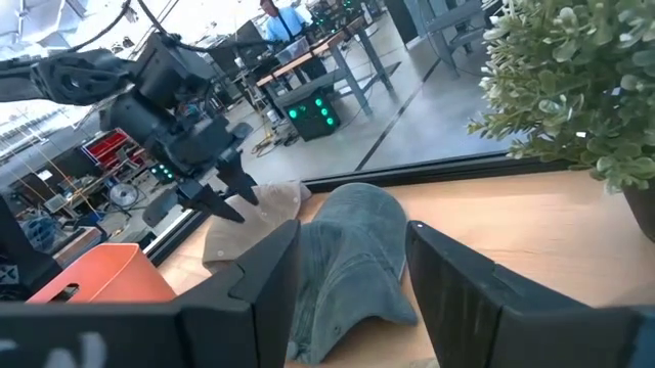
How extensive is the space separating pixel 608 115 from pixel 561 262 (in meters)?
0.151

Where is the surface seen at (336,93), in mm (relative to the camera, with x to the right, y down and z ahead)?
(109, -995, 3740)

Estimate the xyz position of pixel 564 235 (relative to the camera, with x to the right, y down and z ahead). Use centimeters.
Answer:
(18.4, 4.1, 25.7)

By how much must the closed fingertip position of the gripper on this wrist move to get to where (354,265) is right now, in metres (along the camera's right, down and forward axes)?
(0.012, 0.048, 0.160)

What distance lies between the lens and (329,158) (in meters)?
3.108

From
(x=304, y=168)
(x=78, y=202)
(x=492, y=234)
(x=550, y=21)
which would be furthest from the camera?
(x=78, y=202)

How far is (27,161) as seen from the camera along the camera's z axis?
3514 millimetres

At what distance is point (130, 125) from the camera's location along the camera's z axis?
389 mm

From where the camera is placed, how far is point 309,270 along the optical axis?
0.336m

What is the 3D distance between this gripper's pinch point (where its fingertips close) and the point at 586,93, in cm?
11.0

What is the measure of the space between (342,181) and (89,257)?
45.6 centimetres

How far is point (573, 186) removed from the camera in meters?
0.289

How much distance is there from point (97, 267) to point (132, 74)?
0.366 m

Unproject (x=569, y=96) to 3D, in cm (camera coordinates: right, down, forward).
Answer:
(9.7, -3.4, 13.3)

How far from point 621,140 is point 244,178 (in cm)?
41.6

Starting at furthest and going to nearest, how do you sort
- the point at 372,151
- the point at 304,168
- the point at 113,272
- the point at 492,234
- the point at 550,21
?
the point at 304,168, the point at 372,151, the point at 113,272, the point at 492,234, the point at 550,21

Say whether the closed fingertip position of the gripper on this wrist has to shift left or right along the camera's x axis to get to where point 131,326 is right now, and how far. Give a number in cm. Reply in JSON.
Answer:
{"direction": "left", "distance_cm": 3.1}

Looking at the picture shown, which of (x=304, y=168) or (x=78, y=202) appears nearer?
(x=304, y=168)

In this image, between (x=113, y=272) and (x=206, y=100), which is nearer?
(x=206, y=100)

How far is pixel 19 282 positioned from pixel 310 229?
524 millimetres

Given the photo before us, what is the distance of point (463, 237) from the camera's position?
31.0 cm

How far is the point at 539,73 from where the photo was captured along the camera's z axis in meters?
0.144

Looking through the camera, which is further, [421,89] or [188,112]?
[421,89]

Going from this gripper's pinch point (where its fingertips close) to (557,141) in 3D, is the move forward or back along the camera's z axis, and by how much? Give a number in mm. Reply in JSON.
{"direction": "forward", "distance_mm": 47}

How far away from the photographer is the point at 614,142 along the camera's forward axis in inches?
5.18

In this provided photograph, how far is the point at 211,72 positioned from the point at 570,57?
37.5cm

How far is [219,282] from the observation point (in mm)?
66
